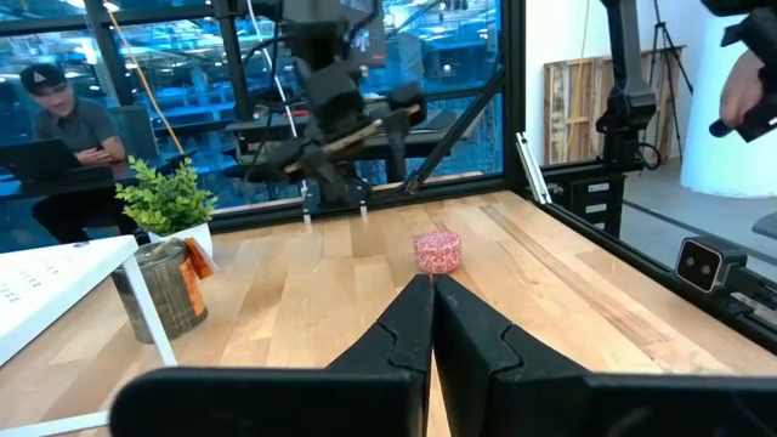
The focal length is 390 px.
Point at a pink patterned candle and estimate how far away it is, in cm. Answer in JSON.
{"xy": [438, 244], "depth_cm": 49.9}
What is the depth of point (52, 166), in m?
1.99
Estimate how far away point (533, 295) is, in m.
0.44
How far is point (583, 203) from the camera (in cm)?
83.8
